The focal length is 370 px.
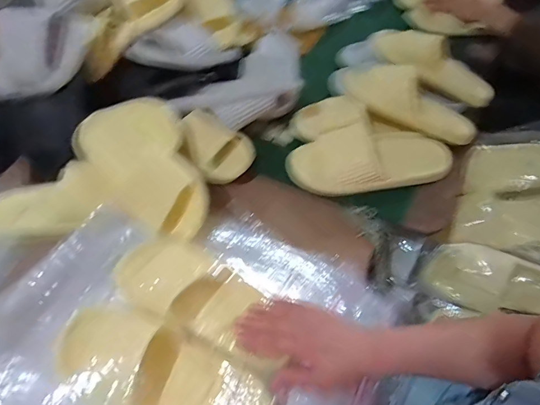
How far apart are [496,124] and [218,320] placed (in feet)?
3.67

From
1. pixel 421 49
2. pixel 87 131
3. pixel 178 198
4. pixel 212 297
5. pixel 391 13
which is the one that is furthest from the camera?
pixel 391 13

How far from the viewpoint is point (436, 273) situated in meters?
0.61

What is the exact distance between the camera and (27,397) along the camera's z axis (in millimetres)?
435

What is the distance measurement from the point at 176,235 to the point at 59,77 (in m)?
0.30

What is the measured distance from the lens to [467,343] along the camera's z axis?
0.40 metres

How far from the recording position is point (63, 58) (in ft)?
1.94

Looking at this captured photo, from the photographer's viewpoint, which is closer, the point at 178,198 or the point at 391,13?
the point at 178,198

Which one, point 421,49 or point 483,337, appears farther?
point 421,49

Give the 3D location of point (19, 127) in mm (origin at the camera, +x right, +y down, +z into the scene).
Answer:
(-412, -124, 652)

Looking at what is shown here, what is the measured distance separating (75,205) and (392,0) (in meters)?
0.89

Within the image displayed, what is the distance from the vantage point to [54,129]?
0.67 m

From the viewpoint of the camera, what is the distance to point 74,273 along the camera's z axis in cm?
53.2

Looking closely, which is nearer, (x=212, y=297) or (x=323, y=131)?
(x=212, y=297)

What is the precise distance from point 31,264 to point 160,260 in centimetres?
18.7

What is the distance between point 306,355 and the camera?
431mm

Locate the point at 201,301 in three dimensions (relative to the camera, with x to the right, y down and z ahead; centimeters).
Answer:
(-8.7, 12.7, 48.0)

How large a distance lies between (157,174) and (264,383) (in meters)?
0.33

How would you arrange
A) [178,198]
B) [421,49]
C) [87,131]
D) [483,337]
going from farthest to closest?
[421,49] → [87,131] → [178,198] → [483,337]

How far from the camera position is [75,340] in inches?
18.03

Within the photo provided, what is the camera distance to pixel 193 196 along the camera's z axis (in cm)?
54.7

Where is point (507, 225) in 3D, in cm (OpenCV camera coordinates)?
(42.9, 4.1, 62.6)

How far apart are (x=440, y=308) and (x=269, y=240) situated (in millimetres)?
328
